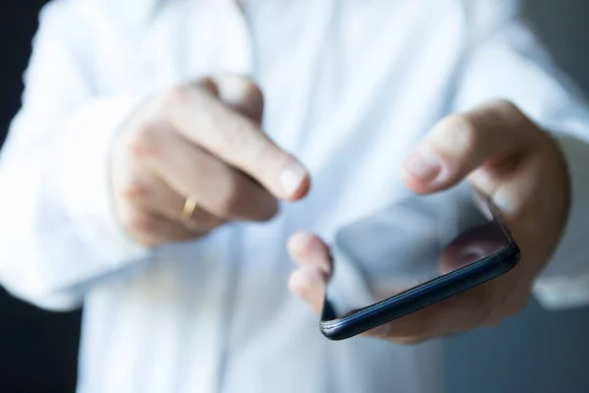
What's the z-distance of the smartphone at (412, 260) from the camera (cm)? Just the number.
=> 30.4
